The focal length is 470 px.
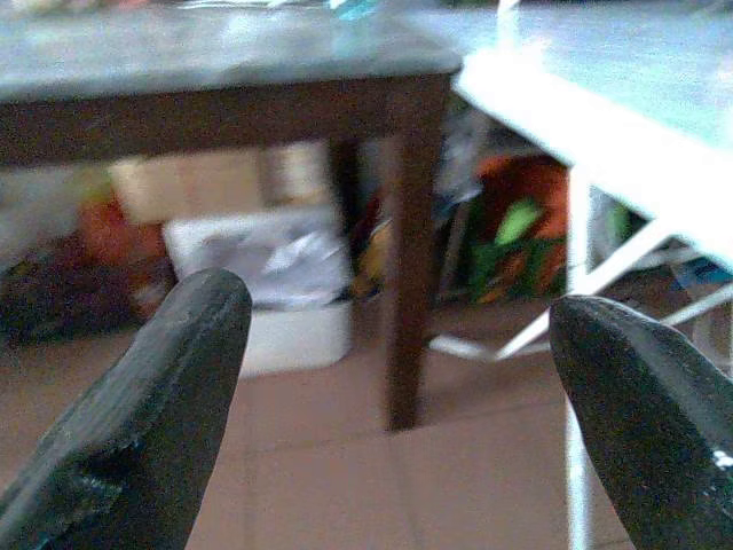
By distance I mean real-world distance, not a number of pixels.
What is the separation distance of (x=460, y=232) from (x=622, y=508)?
0.998 m

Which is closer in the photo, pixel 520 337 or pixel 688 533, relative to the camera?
pixel 688 533

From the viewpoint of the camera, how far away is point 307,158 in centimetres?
103.1

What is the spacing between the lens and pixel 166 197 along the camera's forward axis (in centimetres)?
99.5

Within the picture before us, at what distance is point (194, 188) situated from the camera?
3.256ft

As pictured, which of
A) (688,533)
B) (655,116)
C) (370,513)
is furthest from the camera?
(370,513)

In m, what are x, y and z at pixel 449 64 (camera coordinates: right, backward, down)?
(0.081, -0.481, -0.217)

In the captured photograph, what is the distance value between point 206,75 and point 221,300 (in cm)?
41.5

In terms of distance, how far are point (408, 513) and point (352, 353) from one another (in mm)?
379

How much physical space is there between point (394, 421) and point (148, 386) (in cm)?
89.5

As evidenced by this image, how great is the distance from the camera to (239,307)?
0.093 meters

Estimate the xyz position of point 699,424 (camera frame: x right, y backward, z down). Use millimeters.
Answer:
(43, -61, 20)

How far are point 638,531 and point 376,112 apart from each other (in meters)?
0.490

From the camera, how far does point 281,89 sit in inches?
18.49

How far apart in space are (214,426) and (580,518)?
2.612 ft

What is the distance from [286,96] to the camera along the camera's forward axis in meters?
0.476

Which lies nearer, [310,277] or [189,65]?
[189,65]

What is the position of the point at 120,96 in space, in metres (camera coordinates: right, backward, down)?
(-0.239, -0.441, -0.168)

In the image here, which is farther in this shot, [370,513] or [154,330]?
[370,513]

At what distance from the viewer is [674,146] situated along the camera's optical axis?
26.3cm

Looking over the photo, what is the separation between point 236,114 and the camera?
477mm

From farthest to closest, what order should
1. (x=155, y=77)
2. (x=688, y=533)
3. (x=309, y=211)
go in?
1. (x=309, y=211)
2. (x=155, y=77)
3. (x=688, y=533)

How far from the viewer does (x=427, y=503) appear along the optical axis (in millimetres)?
822
